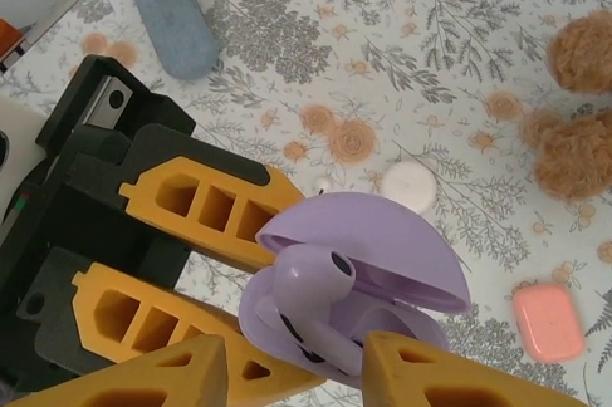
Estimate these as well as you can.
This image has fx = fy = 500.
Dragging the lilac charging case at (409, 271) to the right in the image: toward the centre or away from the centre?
Away from the centre

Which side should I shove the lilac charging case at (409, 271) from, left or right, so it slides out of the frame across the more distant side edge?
Right

